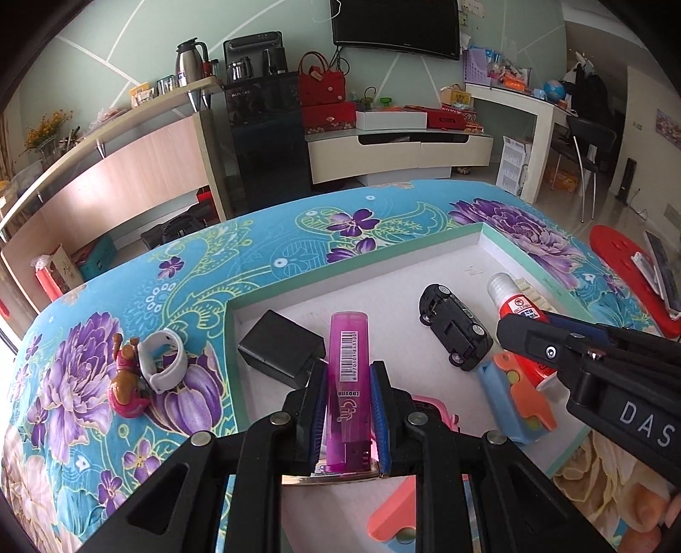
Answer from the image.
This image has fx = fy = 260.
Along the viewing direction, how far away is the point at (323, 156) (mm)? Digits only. 1135
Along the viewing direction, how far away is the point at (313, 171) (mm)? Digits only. 1175
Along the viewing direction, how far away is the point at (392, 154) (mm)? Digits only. 1246
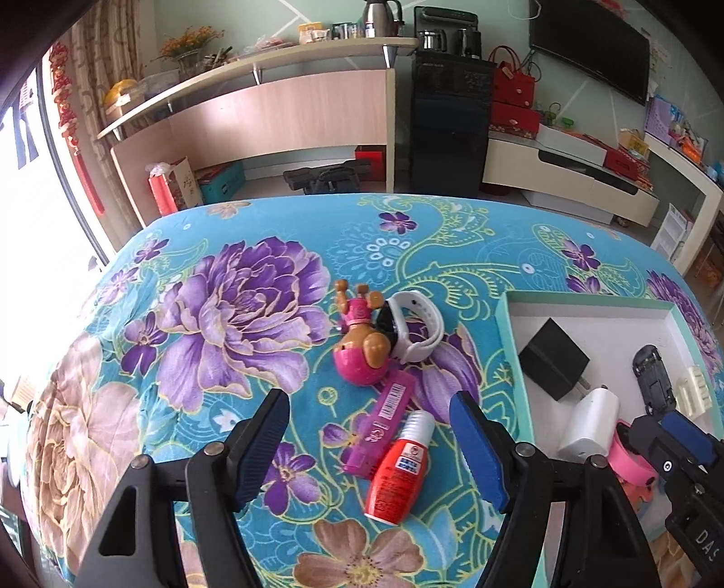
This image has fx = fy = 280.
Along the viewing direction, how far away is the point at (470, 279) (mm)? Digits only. 256
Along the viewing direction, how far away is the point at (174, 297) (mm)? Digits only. 255
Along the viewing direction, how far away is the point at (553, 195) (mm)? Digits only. 1088
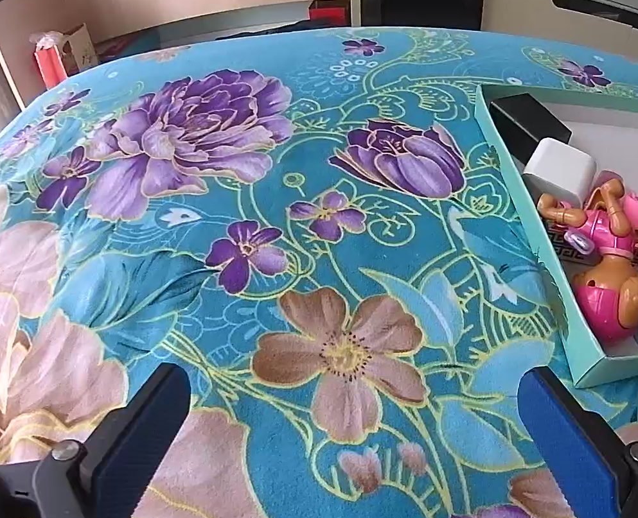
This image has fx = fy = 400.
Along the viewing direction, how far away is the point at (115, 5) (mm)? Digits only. 1201
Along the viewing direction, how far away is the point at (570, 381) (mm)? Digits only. 146
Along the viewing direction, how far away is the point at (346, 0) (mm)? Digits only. 1245
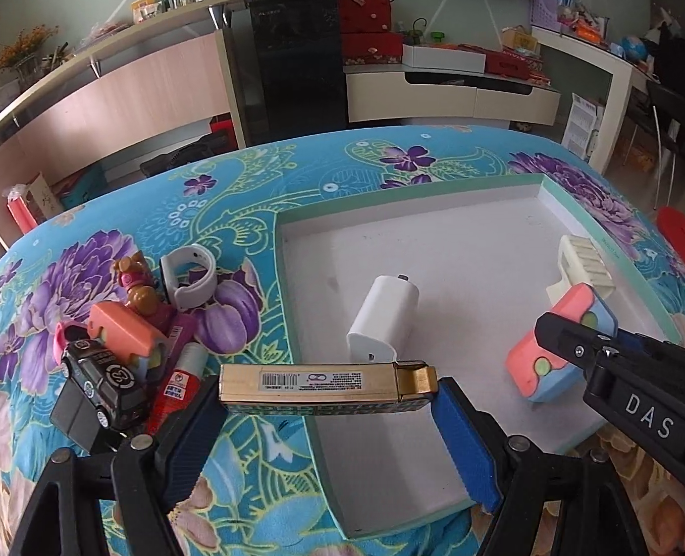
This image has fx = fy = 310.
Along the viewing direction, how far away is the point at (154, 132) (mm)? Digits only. 1127
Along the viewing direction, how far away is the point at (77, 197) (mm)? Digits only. 1058
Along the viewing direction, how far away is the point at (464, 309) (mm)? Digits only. 204
